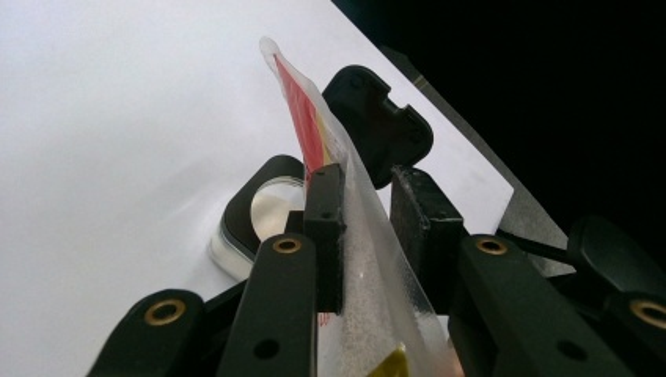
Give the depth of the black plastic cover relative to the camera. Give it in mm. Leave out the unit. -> 208
